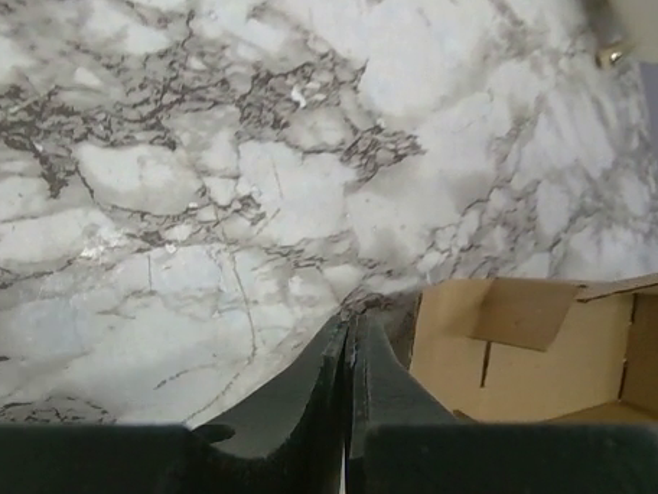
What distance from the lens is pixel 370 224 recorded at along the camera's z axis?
0.865 feet

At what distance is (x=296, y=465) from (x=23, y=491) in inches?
1.16

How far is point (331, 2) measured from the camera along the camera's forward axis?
26.7 centimetres

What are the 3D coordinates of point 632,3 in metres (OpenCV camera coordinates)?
(0.290, -0.233, 0.518)

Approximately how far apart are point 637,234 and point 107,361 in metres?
0.583

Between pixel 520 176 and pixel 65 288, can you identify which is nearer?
pixel 65 288

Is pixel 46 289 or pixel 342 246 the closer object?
pixel 46 289

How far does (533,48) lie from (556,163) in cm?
9.4

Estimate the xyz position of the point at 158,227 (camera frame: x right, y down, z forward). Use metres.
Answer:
(-0.055, -0.006, 0.187)

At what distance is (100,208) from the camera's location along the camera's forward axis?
0.174m

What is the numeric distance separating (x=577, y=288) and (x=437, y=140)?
114 mm

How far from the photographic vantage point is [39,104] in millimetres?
167

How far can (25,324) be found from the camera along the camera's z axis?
0.155 meters

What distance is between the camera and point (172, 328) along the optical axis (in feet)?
0.607

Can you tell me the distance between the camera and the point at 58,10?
17.4cm

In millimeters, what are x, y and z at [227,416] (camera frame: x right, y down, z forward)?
(-15, 25, 85)

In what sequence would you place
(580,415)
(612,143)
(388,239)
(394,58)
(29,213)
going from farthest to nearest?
(612,143) → (580,415) → (394,58) → (388,239) → (29,213)

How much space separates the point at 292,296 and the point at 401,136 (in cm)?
11.6

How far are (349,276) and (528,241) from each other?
0.190m

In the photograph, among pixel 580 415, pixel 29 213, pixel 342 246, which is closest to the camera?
pixel 29 213

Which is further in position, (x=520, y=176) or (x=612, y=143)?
(x=612, y=143)

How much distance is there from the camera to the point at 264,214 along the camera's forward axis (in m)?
0.220

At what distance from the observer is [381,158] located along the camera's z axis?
27.8 cm
